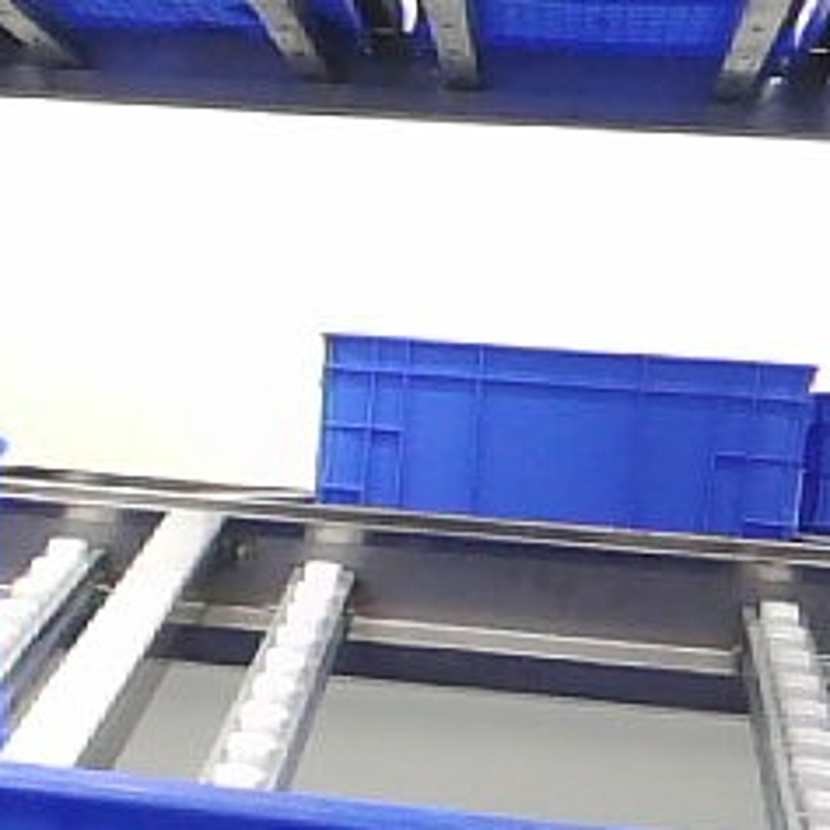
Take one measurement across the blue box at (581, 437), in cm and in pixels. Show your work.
Actual span: about 41.4 cm
Edge pixels: (322, 420), (801, 452)
Span in the image = sqrt((801 - 322)^2 + (452 - 420)^2) = 480 px
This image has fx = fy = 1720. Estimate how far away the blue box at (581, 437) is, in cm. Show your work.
Distance = focal length * actual span / span in the image = 1720 * 41.4 / 480 = 148.3 cm
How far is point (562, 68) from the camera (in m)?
2.050
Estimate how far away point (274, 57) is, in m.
2.100
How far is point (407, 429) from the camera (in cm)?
151.4
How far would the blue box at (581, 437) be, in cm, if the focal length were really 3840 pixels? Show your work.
Distance = focal length * actual span / span in the image = 3840 * 41.4 / 480 = 331.2 cm
